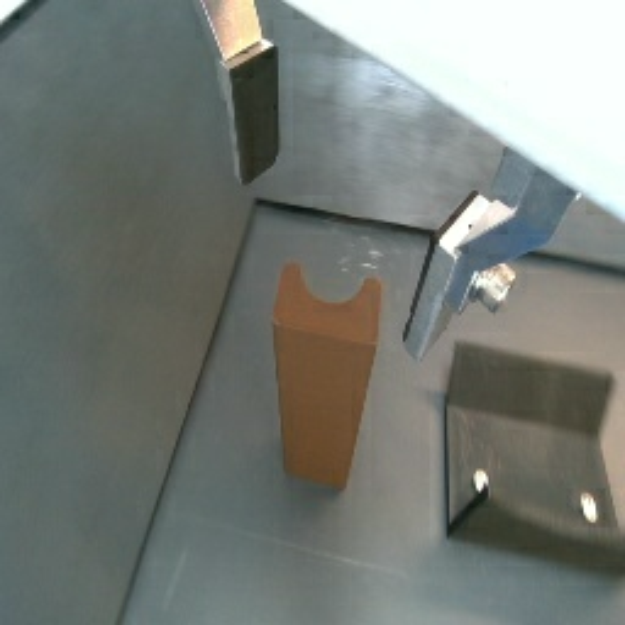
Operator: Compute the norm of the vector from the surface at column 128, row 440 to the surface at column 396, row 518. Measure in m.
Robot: Roughly 0.197m
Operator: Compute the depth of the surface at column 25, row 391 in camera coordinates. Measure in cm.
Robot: Roughly 22.8cm
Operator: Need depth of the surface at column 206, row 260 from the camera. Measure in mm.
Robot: Roughly 350mm
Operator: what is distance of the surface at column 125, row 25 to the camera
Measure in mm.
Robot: Roughly 334mm
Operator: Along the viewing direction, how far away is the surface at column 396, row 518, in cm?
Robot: Roughly 27.8cm
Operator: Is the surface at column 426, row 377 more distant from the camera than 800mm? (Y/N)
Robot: N
